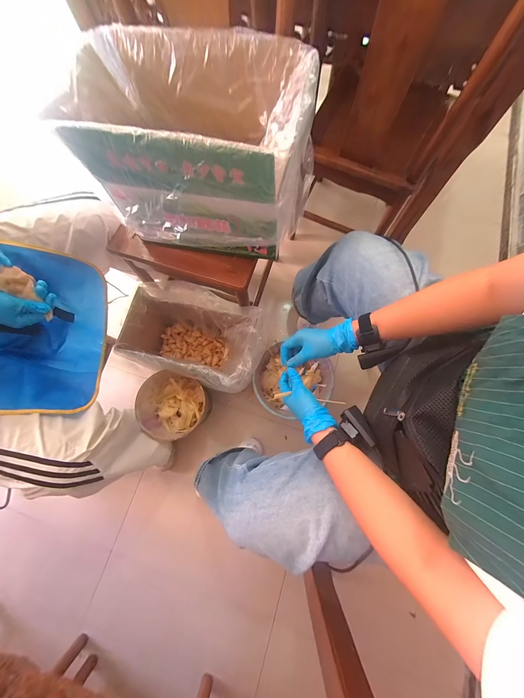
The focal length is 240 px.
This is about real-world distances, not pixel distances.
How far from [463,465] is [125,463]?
2.164ft

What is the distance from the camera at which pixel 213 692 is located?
2.173 feet

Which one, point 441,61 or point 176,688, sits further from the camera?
point 176,688

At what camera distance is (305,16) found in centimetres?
47.0

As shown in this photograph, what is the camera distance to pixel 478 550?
0.701 ft

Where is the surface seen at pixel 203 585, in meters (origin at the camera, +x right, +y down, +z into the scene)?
(-0.181, 0.736, 0.749)

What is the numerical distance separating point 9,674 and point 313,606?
1.777 feet

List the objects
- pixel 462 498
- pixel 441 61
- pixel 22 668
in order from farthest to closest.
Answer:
pixel 441 61 > pixel 22 668 > pixel 462 498

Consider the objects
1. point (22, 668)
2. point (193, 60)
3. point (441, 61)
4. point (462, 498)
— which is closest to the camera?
point (462, 498)

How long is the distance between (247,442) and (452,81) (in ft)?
3.579

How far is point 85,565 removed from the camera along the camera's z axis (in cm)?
77.6

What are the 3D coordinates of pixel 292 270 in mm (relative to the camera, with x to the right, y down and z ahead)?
(128, -327, 997)

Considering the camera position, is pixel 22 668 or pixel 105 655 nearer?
pixel 22 668

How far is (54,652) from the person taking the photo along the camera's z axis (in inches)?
26.87

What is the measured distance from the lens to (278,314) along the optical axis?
1.034 meters

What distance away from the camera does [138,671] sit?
681mm

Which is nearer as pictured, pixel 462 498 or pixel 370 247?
pixel 462 498

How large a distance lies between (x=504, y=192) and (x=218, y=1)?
118.4 centimetres

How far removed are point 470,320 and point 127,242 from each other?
0.764 m

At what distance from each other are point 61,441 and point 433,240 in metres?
1.484

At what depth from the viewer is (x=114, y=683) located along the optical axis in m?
0.667

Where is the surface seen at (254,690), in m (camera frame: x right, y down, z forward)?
(-0.021, 0.947, 0.666)

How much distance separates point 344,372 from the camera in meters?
0.892
